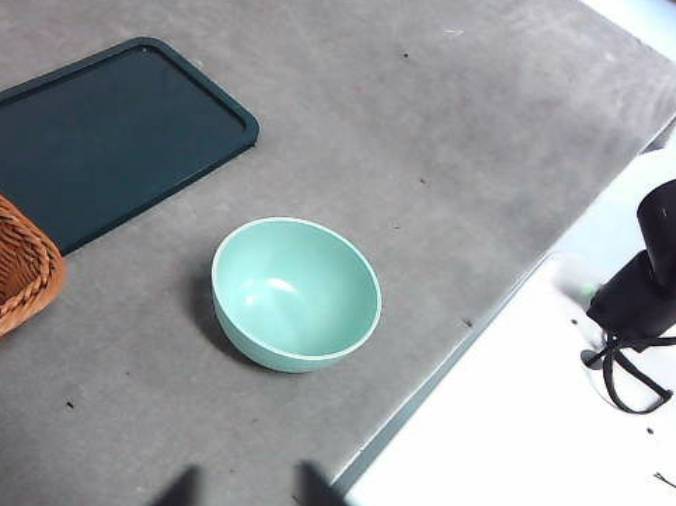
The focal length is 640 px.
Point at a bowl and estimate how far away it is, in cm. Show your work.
Position in the image: (295, 289)
Edge pixels: (296, 219), (296, 372)
Size in pixels = 372 - 219 = 153 px
True size ≈ 11.4 cm
Depth = focal length · true size / size in pixels = 640 · 11.4 / 153 = 47.7 cm
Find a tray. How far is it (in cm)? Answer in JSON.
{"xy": [96, 139], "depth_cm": 53.9}
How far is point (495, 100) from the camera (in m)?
0.712
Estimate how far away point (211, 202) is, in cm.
53.5
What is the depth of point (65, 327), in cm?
44.0
